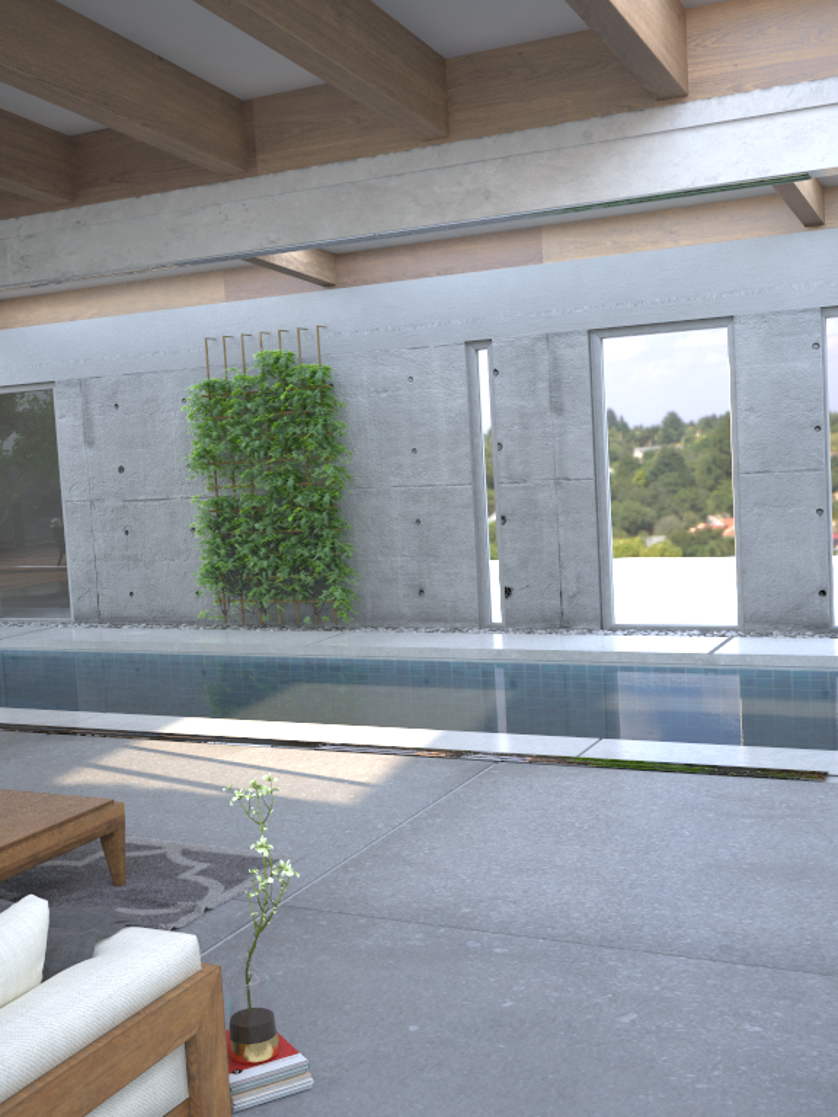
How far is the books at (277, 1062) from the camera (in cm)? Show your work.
Edges: (227, 1068), (305, 1058)
Real span ≈ 20.8 cm
Span in the image = √((305 − 227)² + (1068 − 1058)²) = 79 px
Focal length ≈ 1290 px
Distance = focal length × real span / span in the image = 1290 × 20.8 / 79 = 339.6 cm
